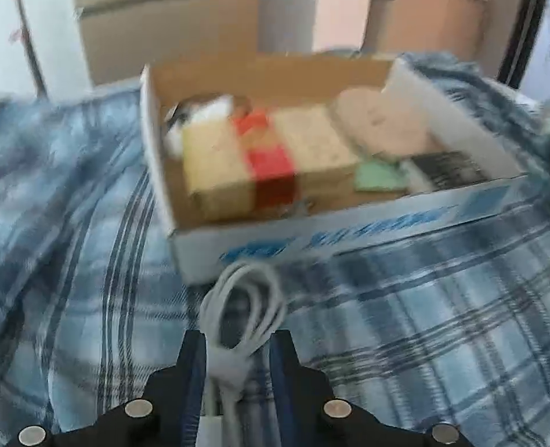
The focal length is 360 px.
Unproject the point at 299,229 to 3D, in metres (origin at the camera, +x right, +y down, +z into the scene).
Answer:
(0.011, 0.003, 0.166)

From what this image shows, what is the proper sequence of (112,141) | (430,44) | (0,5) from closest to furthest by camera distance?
(112,141) < (0,5) < (430,44)

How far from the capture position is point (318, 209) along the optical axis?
0.717ft

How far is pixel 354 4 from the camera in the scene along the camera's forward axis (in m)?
1.135

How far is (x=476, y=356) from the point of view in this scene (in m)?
0.160

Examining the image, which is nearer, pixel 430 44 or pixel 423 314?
pixel 423 314

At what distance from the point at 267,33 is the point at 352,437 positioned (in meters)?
1.641

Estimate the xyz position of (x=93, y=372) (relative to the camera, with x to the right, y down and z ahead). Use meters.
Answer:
(-0.082, 0.067, 0.136)

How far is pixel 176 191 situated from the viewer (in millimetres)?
216

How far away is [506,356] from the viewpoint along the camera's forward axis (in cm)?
16.0

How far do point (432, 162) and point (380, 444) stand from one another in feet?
0.684

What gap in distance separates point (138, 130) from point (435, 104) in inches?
10.16

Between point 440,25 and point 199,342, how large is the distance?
5.768ft

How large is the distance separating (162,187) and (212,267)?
0.046m

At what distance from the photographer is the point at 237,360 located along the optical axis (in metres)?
0.137

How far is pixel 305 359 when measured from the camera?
6.04 inches

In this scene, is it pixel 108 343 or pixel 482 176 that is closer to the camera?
pixel 108 343

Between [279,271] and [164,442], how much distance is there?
4.96 inches

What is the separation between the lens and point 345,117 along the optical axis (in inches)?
9.91

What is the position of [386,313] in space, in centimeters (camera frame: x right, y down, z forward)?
(5.9, 4.6, 17.6)

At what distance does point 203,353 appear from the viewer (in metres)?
0.106

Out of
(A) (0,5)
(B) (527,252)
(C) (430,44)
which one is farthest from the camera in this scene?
(C) (430,44)
